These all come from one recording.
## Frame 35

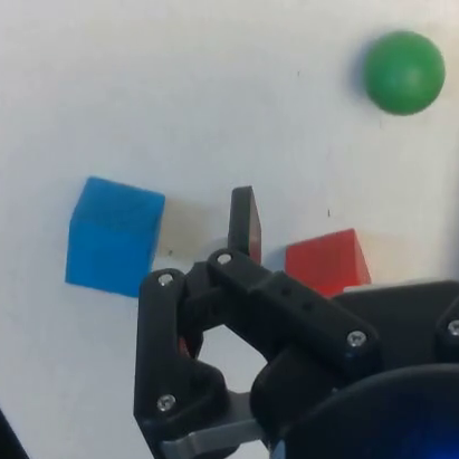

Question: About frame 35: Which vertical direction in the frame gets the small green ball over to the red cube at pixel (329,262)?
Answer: down

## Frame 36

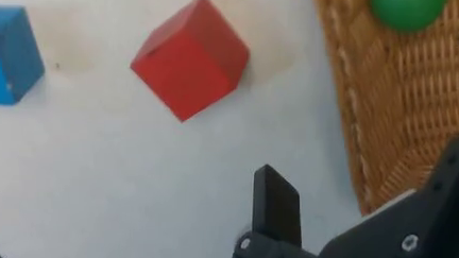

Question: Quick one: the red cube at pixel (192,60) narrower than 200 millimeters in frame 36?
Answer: Yes

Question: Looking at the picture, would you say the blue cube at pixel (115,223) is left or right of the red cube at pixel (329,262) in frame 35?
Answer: left

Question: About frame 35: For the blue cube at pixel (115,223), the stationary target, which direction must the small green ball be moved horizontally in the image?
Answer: left

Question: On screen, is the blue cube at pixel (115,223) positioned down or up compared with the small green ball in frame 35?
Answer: down

